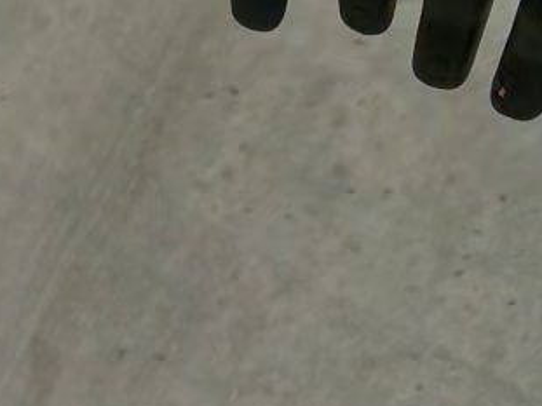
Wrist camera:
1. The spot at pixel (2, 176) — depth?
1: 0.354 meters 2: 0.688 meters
2
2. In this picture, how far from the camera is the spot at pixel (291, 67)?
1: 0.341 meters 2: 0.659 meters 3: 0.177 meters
2
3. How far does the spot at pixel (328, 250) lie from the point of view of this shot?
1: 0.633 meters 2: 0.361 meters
1
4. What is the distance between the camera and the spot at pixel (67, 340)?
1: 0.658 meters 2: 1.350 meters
1
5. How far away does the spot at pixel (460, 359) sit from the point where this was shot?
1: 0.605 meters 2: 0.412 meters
1
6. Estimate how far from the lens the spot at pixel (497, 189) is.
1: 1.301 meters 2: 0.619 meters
2
